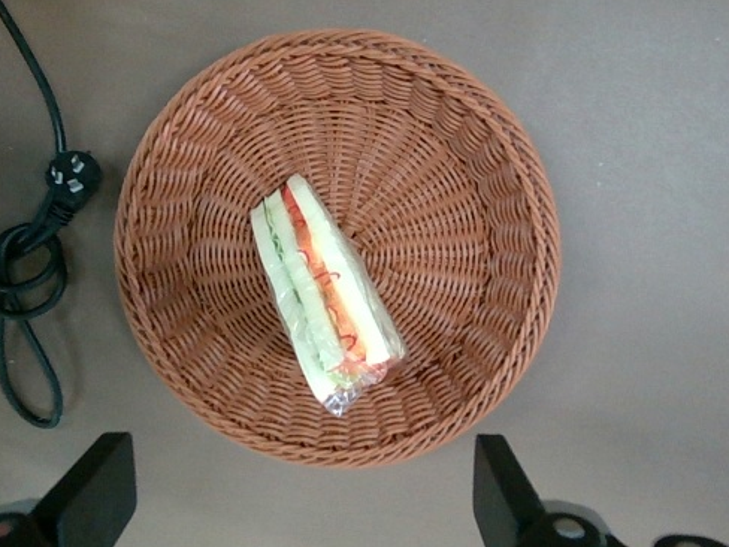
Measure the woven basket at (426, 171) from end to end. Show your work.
True size: about 28.9 cm
Opposite edges: (115, 248), (557, 248)
Size in pixels = 557 - 115 = 442 px
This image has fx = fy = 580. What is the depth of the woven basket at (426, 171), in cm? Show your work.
Distance from the camera = focal length * true size / size in pixels = 580 * 28.9 / 442 = 37.9 cm
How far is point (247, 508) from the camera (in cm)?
48.2
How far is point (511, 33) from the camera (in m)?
0.396
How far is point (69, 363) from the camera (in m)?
0.465
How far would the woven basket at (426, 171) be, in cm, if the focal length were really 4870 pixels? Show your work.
Distance from the camera = focal length * true size / size in pixels = 4870 * 28.9 / 442 = 318.4 cm
